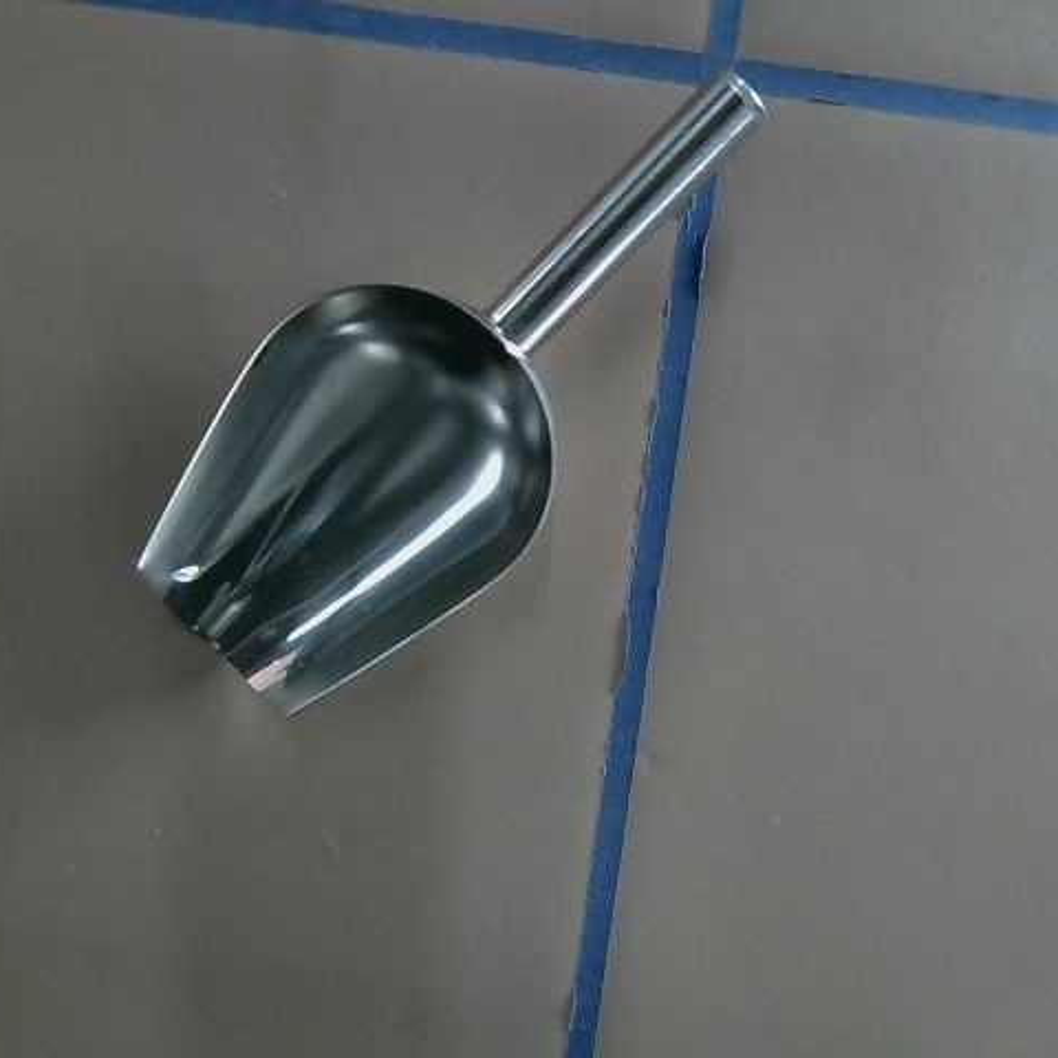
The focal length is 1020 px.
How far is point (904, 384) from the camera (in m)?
0.349
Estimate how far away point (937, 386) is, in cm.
35.0
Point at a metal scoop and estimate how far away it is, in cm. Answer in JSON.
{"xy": [360, 508], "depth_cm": 32.2}
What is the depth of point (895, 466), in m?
0.352
